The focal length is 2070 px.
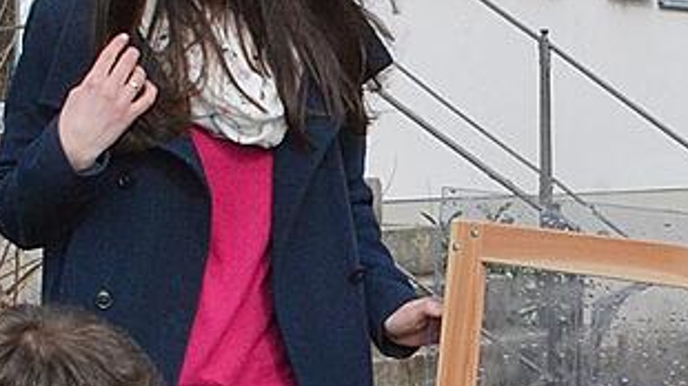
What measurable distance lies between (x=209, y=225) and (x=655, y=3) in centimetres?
986

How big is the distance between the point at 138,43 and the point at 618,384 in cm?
76

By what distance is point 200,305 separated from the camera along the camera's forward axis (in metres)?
2.67

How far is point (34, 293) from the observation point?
5.94 m

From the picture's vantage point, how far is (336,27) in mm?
2781

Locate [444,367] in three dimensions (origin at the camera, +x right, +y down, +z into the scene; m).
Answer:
(0.13, 0.23, 2.72)

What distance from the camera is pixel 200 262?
2659 millimetres

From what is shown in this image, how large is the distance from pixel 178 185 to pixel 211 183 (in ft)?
0.18

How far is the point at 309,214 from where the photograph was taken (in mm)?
2750

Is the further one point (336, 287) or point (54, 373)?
point (336, 287)

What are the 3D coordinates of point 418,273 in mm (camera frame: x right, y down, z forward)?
(295, 322, 8218)

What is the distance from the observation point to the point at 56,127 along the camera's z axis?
2.55 m

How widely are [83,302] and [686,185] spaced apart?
10.1 metres

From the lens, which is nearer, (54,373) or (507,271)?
(54,373)

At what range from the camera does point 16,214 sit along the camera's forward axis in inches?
104

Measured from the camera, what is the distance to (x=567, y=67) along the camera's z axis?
37.8ft

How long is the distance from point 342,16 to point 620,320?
55 cm

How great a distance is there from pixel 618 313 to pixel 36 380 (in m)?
0.78

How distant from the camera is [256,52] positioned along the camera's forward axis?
269 cm

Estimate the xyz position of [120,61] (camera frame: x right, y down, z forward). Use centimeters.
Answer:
(-27, -16, 255)
